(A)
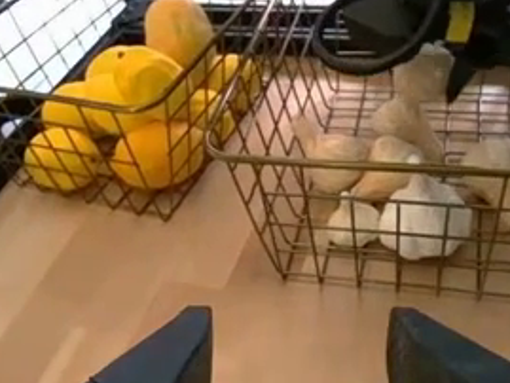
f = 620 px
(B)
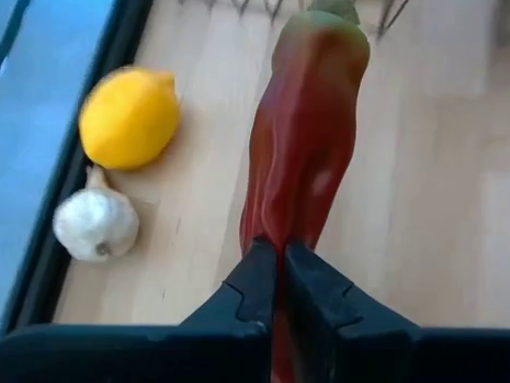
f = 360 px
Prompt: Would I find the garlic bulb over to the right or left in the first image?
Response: right

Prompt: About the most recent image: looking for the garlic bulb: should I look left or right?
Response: left

